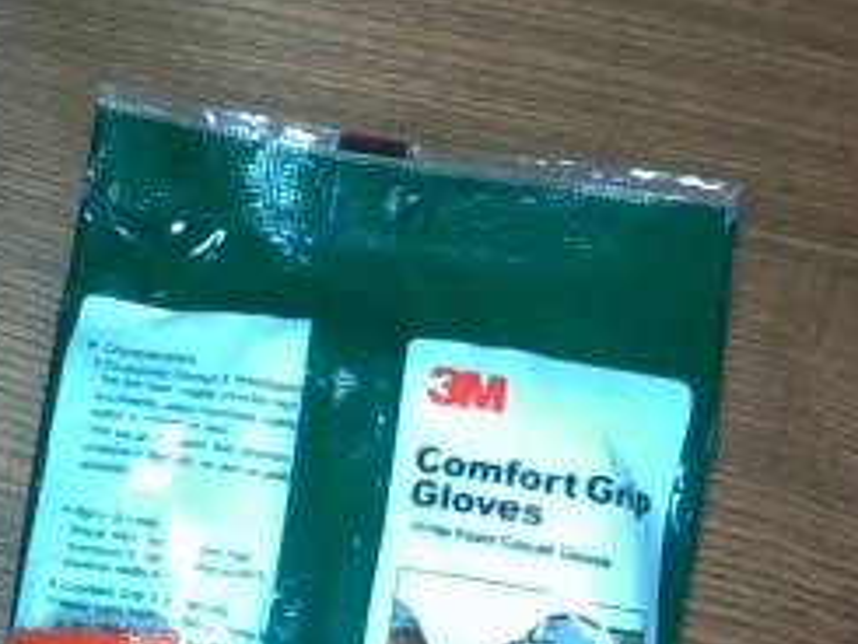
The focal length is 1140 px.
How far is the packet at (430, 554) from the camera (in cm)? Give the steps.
Physical span ≈ 13.5 cm
Opposite edges: (33, 498), (685, 590)
Apparent span = √((685 - 33)² + (590 - 498)²) = 658 px
Distance from the camera = focal length · physical span / apparent span = 1140 · 13.5 / 658 = 23.4 cm
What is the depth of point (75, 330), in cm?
24.6
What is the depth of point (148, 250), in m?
0.249
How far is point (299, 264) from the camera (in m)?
0.245
